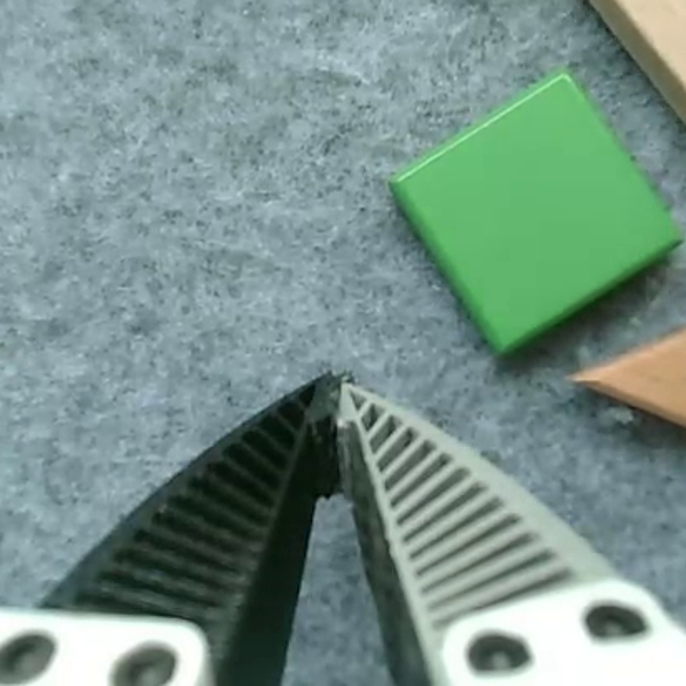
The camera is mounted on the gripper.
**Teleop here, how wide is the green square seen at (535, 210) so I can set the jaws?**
About 3.5 centimetres.

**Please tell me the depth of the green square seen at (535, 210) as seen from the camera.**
About 12.2 centimetres.

